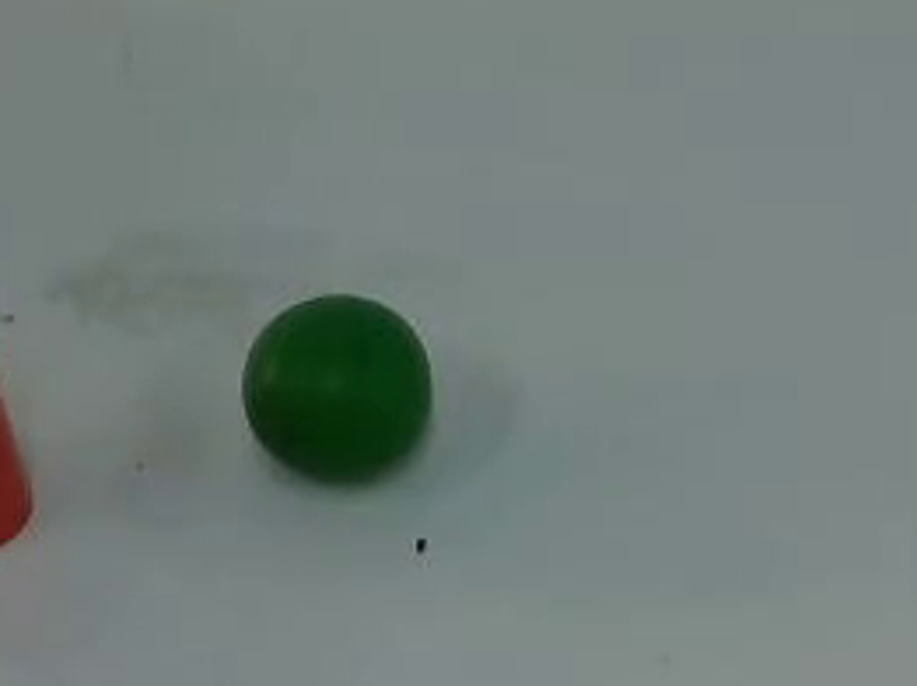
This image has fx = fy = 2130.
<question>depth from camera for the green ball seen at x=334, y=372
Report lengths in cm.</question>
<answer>48.8 centimetres, roughly.</answer>
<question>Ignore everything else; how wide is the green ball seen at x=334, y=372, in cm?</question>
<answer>Looks like 4.4 centimetres.</answer>
